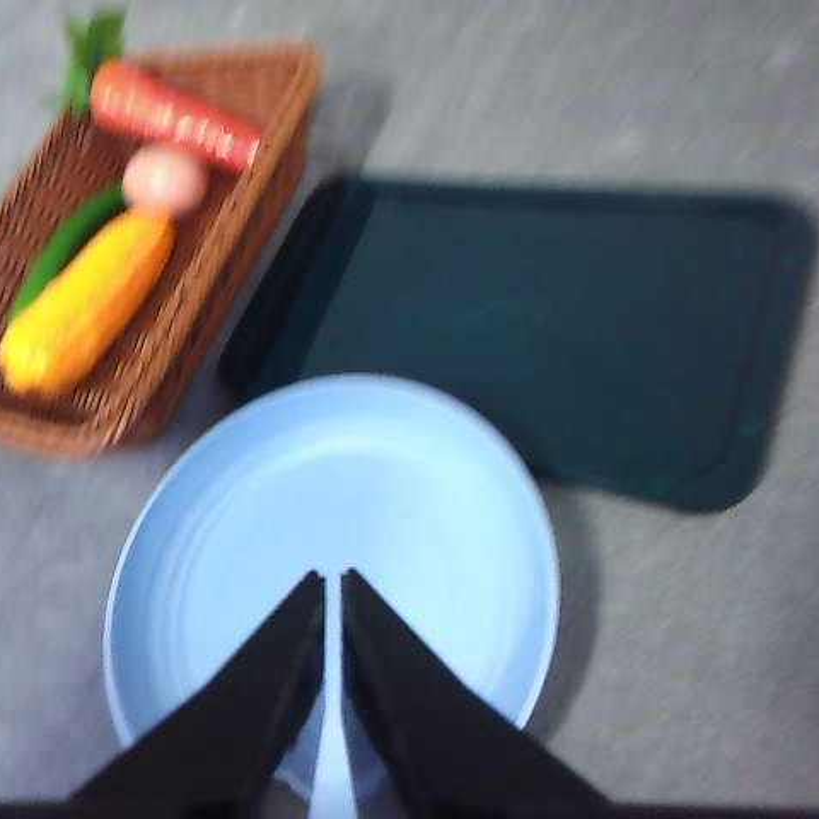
Query: Can you confirm the flat black tray seen at (x=572, y=331) lies to the right of the end effector? True or false?
Result: True
Query: Along the gripper's pointing direction, how far is the fingertip plane from the flat black tray seen at (x=572, y=331)? Tell me briefly.
Result: 242 mm along the approach axis.
